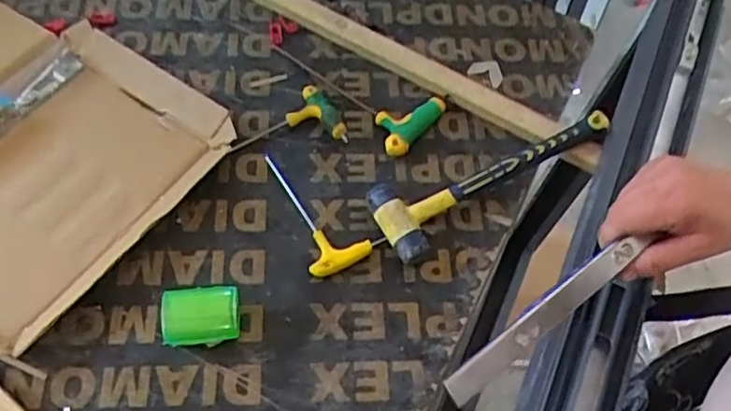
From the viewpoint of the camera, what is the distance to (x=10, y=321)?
26.11 inches

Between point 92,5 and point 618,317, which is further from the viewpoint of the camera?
point 92,5

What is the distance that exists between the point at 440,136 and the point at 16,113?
41.7 centimetres

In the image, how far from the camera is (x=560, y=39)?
0.771 m

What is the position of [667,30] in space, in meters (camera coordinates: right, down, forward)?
(0.322, -0.187, 0.709)

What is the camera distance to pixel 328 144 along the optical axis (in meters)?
0.675

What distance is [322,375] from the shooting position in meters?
0.565

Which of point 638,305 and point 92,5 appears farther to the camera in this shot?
point 92,5

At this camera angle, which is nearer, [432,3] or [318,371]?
[318,371]

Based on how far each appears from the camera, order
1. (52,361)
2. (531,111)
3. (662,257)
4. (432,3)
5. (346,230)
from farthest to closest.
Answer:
(432,3)
(531,111)
(346,230)
(52,361)
(662,257)

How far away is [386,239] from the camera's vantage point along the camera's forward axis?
0.617 metres

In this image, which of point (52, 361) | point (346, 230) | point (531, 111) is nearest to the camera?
point (52, 361)

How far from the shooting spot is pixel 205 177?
0.618 meters

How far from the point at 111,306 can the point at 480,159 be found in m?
0.374

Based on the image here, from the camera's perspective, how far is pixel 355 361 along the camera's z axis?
22.43 inches

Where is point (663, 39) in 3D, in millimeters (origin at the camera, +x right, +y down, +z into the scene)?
(315, -176, 704)

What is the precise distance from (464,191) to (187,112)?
0.282m

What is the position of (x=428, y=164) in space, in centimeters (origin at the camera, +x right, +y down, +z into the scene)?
(6.3, -4.1, 66.4)

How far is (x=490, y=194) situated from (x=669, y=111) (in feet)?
0.619

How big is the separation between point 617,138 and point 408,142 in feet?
0.656

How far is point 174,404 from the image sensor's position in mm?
541

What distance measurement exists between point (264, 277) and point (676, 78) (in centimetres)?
44.9

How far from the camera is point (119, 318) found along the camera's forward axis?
57.5 centimetres
